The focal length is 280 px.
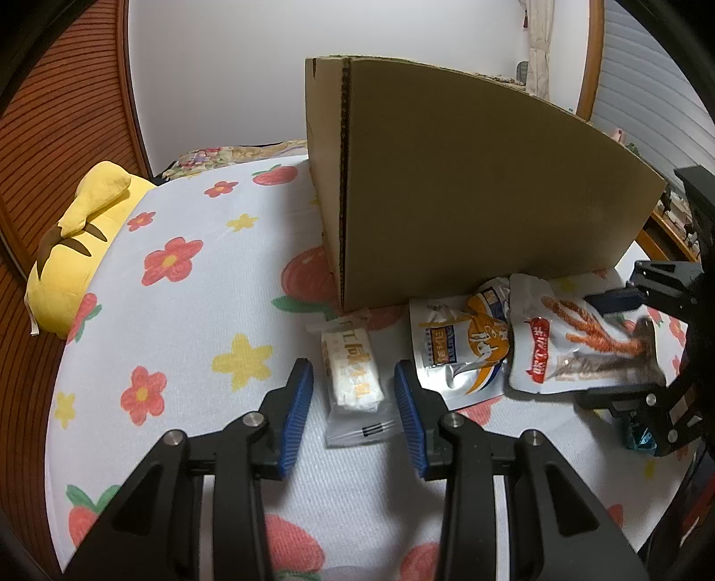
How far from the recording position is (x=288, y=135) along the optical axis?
1692 mm

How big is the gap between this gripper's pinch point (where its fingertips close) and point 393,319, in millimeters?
36

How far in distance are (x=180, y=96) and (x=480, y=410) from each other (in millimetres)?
2179

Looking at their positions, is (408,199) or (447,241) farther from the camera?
(447,241)

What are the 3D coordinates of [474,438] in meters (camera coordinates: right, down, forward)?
(0.032, 0.038, 0.062)

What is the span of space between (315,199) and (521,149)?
180 millimetres

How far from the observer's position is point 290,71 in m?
1.316

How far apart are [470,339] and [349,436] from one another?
0.074 meters

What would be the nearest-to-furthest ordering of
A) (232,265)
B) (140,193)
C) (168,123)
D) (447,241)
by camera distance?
(447,241) < (232,265) < (140,193) < (168,123)

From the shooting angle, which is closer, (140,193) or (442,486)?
(442,486)

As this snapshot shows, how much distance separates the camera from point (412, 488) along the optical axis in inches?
3.67

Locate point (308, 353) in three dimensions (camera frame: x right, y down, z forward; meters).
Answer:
(-0.024, 0.028, 0.134)

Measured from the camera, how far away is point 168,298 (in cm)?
15.1

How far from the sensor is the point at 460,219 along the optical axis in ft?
0.364

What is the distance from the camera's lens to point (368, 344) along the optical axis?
12.4 cm

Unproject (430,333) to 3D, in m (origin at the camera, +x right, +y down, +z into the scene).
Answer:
(0.037, 0.018, 0.133)

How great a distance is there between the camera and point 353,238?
0.363 ft

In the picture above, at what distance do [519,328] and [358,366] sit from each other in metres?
0.091

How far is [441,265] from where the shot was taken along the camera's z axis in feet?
0.441

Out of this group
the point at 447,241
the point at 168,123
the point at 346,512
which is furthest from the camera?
the point at 168,123

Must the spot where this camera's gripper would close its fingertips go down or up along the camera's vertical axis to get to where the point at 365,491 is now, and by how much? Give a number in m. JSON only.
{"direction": "down", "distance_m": 0.045}

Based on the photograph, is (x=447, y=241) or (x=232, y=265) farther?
(x=232, y=265)

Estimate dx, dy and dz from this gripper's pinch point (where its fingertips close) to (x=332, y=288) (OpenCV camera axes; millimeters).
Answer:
(-13, -39, 32)

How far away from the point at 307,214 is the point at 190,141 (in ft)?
6.617

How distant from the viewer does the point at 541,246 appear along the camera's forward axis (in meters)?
0.138

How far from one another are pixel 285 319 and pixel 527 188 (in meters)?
0.140

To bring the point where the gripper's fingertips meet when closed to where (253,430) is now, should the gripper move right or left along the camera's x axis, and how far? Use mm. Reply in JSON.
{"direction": "left", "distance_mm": 28}
